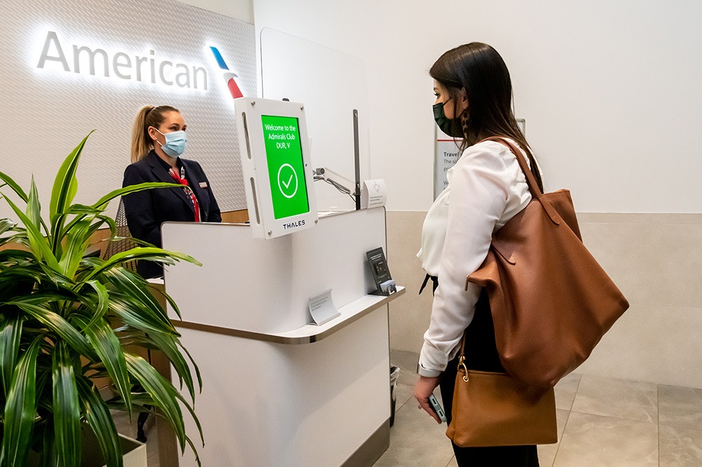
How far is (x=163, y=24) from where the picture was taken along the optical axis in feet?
12.3

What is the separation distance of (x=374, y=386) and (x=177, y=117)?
1764mm

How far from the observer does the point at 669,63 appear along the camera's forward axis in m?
3.25

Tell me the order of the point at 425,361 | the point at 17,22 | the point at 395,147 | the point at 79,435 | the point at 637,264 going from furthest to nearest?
the point at 395,147 → the point at 637,264 → the point at 17,22 → the point at 425,361 → the point at 79,435

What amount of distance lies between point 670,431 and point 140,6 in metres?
3.97

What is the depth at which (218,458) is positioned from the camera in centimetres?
202

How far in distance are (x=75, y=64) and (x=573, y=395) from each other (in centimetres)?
352

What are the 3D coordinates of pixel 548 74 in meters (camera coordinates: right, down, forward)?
(1.27, -1.02, 3.56)

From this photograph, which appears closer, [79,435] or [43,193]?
[79,435]

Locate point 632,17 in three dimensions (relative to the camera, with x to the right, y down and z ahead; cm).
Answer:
(168, -129, 330)

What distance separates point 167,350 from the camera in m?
1.28

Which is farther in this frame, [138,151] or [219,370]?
[138,151]

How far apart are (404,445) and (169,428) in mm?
1169

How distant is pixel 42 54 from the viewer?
3.02 metres

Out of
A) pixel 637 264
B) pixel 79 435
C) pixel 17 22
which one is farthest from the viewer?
pixel 637 264

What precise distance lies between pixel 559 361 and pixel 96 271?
1044 mm

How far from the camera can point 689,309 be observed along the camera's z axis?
3.35 meters

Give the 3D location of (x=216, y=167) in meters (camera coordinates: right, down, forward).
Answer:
(-1.02, -0.50, 4.21)

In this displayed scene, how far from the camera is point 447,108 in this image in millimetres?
1416

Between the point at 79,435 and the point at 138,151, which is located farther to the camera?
the point at 138,151

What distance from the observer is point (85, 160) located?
129 inches

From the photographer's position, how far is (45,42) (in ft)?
9.93

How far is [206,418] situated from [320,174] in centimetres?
107
